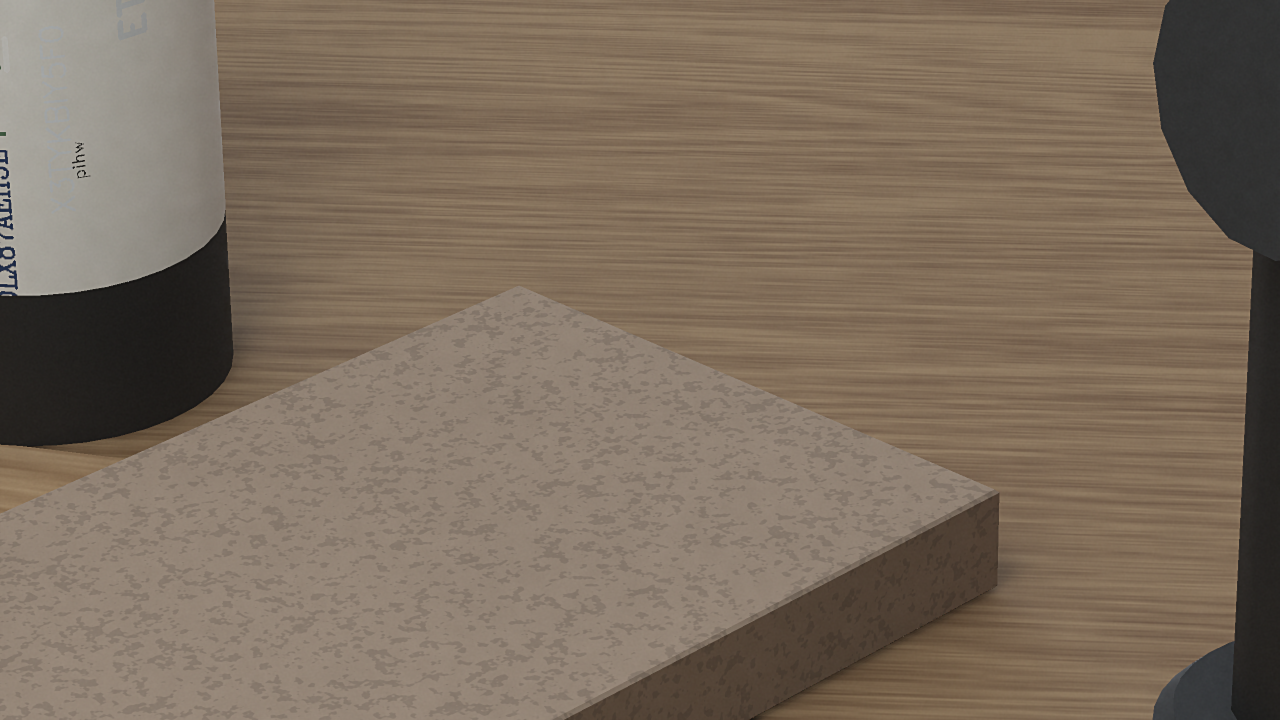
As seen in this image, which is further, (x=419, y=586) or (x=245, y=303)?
(x=245, y=303)

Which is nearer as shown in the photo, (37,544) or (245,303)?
(37,544)

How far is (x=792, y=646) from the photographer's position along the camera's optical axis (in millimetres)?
1054

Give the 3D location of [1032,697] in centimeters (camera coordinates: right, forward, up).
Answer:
(8.5, 106.0, -7.3)

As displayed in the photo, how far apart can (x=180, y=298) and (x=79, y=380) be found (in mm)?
31

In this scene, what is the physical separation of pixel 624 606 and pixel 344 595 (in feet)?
0.199

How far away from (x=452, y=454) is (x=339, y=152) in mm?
230

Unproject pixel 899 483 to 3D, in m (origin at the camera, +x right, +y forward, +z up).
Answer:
(0.058, 1.094, -0.028)

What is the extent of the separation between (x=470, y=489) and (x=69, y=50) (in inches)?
5.55

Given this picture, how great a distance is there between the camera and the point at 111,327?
116.2cm

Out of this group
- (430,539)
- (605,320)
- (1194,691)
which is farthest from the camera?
(605,320)

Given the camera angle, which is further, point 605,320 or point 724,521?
point 605,320

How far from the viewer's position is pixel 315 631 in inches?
40.87

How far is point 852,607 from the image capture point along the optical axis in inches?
41.95

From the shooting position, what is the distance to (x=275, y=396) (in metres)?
1.137

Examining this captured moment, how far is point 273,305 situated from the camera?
1239 mm

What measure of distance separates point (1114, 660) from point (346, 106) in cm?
35.9

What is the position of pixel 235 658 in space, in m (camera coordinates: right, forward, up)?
(-0.085, 1.028, -0.063)

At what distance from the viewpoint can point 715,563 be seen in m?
1.063

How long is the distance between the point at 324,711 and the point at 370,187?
0.317 meters

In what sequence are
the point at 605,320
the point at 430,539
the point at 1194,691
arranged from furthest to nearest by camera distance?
the point at 605,320, the point at 430,539, the point at 1194,691

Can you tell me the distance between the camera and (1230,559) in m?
1.114

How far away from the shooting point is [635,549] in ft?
3.506
